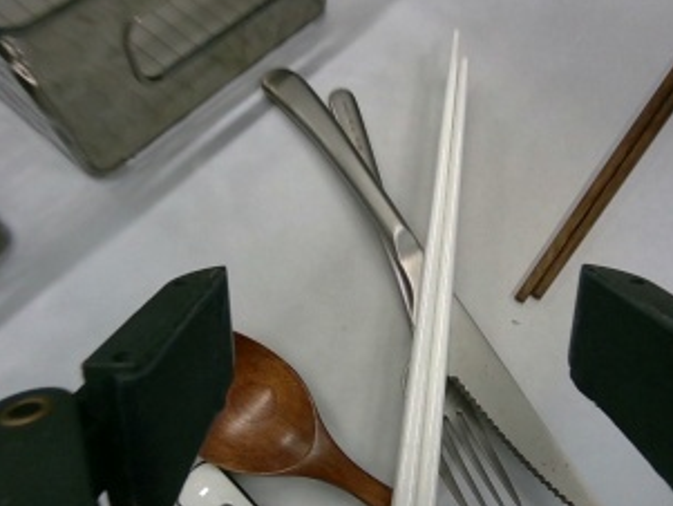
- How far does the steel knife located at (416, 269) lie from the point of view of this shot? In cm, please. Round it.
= 19
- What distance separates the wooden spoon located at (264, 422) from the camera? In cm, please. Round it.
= 16
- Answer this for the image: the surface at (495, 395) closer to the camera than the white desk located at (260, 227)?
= yes
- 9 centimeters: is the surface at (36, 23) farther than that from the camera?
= yes
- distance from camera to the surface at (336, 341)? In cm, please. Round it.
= 19
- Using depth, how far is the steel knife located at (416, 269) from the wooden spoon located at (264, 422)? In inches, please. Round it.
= 3
